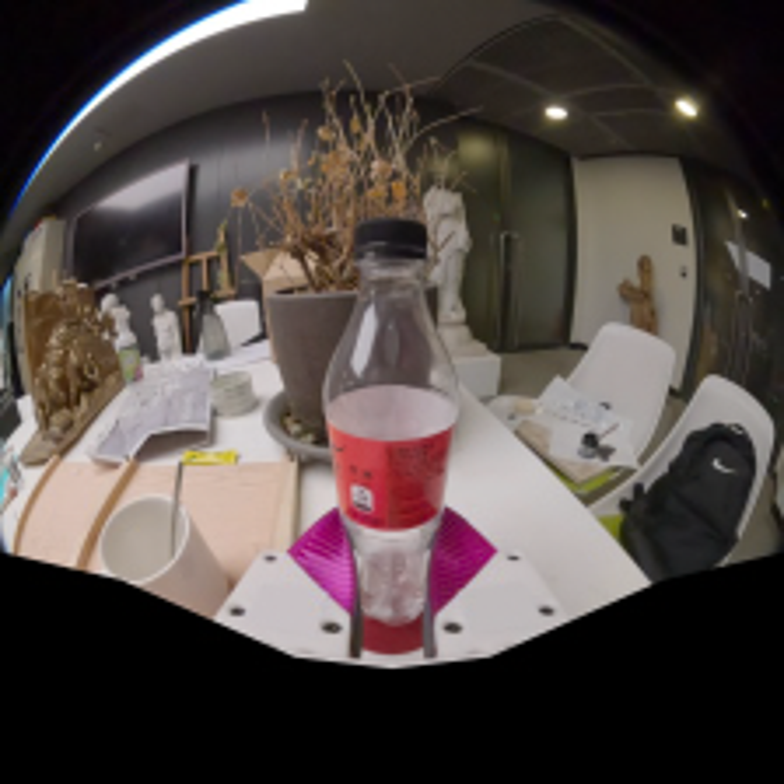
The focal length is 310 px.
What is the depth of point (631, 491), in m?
0.59
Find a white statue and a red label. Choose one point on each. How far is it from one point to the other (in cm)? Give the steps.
White statue: at (166, 323), depth ≈ 167.8 cm
Red label: at (386, 484), depth ≈ 9.8 cm
Gap in the image plane ≈ 168.9 cm
Depth gap = 167.8 - 9.8 = 158.0 cm
Distance = sqrt(gap in the image plane^2 + depth gap^2) = sqrt(168.9^2 + 158.0^2) = 231.3 cm
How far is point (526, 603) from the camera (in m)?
0.07
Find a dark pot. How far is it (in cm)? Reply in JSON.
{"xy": [306, 330], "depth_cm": 30.4}
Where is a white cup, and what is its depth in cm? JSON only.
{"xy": [197, 575], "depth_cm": 13.5}
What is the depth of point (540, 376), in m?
2.55
